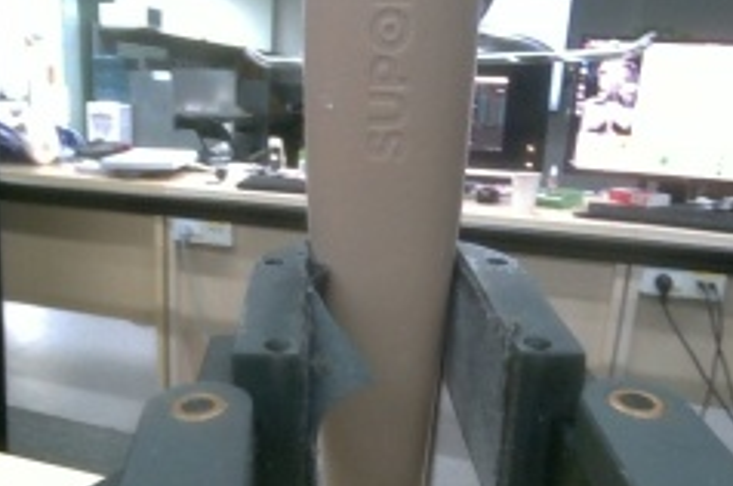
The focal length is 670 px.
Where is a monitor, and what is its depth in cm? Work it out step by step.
Position in the image: (694, 112)
Opposite edges: (706, 178), (710, 43)
Size in pixels = sqrt((710 - 706)^2 + (178 - 43)^2) = 135 px
Actual size: about 33.0 cm
Depth = focal length * actual size / size in pixels = 670 * 33.0 / 135 = 163.8 cm
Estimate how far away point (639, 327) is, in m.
1.469
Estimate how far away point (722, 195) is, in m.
1.676
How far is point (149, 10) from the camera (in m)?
3.804
